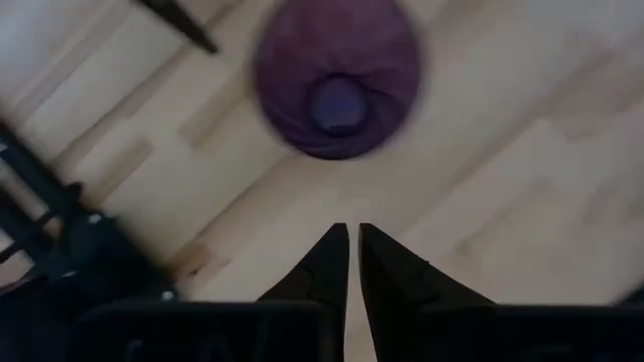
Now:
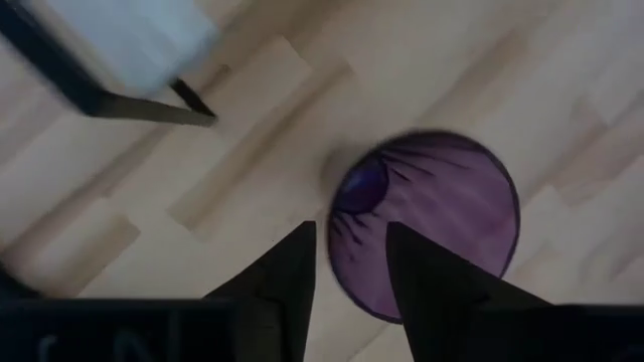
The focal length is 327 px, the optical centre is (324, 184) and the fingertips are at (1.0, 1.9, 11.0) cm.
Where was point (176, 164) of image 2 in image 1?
[187, 89]
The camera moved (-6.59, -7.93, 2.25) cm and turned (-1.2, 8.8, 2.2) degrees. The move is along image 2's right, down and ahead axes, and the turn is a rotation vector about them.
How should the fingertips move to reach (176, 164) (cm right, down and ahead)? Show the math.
Same point in image 1: (187, 89)
Lens distortion: small
Corrected for the turn = (187, 89) rotated by (1.2, -8.8, -2.2) degrees = (118, 80)
Parallax in y = 80 - 164 = -84 px
Pixels from centre = 80 - 184 = -104 px
Depth = (focal length * move down - pixels from centre * move ahead) / parallax = (327 * (-7.93) - (-104) * 2.25) / (-84) = (-2593.11 - (-234)) / (-84) = -2359.11 / (-84) = 28.1 cm
Right of the camera = (x - centre x) * depth / focal length = (176 - 324) * 28.1 / 327 = -12.7 cm
Down from the camera = (y - centre y) * depth / focal length = (164 - 184) * 28.1 / 327 = -1.7 cm
Offset = (right, down, depth) - fingertips = (-12.7, -1.7, 28.1) - (1.0, 1.9, 11.0) = (-13.7, -3.6, 17.1) cm
Between the fingers? no
